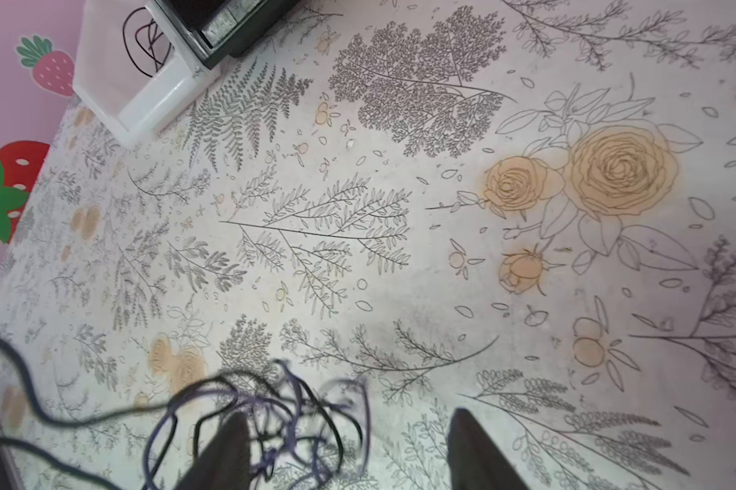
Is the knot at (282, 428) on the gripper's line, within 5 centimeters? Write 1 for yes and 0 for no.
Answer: 0
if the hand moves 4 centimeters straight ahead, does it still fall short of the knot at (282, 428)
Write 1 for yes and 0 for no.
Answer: 1
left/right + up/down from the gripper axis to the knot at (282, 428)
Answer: left 3.7 centimeters, then down 11.5 centimeters
